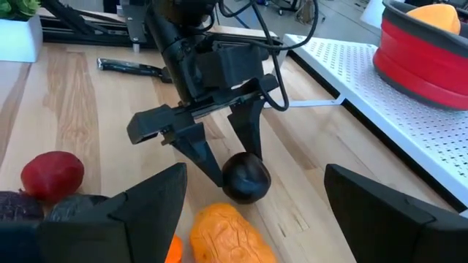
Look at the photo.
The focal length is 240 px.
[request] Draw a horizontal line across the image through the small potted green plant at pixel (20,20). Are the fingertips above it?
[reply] no
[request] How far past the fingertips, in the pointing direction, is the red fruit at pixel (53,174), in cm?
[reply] 9.0 centimeters
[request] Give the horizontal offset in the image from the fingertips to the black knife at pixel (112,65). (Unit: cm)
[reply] left 22.2 centimeters
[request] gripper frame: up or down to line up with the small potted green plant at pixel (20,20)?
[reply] up
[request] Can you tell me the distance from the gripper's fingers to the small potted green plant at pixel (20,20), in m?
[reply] 0.426 meters
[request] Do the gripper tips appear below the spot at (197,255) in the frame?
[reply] no
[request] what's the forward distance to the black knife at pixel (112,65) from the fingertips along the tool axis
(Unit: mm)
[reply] 330 millimeters
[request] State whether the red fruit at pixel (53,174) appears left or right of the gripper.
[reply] left
